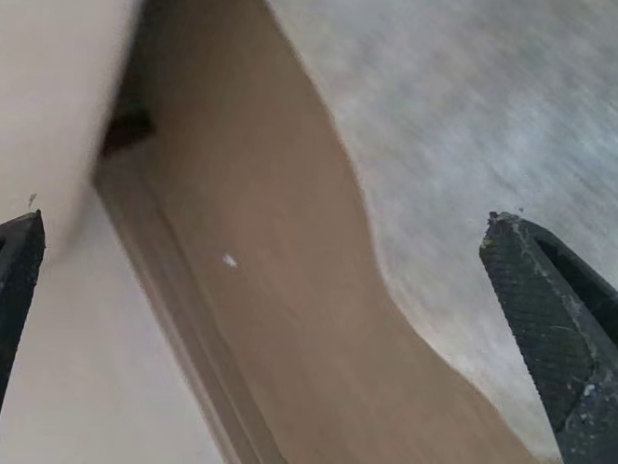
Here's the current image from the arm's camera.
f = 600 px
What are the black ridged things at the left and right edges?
They look like the fingers of the gripper holding the camera.
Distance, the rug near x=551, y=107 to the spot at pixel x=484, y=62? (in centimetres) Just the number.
5
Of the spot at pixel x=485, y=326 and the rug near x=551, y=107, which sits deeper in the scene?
spot at pixel x=485, y=326
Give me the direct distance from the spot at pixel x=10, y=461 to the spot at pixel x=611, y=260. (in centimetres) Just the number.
65
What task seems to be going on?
Unclear; the gripper is open and holding nothing visible.
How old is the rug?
The photo can't show how old the rug is.
